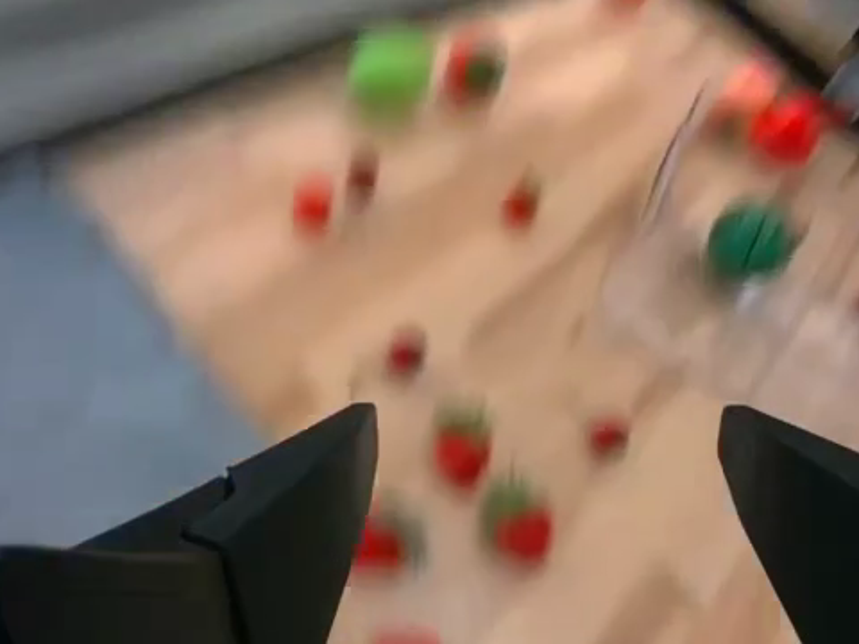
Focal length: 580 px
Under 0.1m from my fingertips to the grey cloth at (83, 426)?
No.
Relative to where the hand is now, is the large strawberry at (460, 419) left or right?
left
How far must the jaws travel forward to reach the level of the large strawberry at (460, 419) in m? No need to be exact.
0.18
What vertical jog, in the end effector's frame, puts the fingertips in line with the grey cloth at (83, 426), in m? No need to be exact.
0.07 down
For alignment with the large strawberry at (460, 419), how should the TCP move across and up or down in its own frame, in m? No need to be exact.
0.03 to the left and 0.10 down
